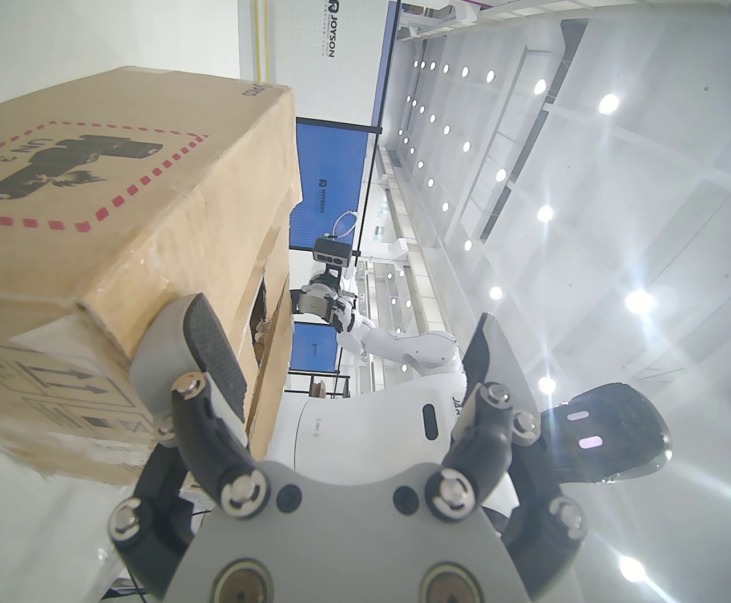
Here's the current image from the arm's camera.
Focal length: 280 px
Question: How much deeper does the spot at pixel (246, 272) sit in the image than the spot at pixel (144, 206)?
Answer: approx. 0.09 metres

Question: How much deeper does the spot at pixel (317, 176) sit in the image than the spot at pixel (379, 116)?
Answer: approx. 0.37 metres

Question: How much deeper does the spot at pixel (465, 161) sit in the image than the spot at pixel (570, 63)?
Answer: approx. 2.08 metres

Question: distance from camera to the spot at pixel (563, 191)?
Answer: approx. 3.99 metres

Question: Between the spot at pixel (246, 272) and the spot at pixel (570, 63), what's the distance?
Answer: approx. 6.08 metres

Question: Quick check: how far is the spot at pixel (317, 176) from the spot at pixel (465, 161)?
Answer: approx. 4.47 metres

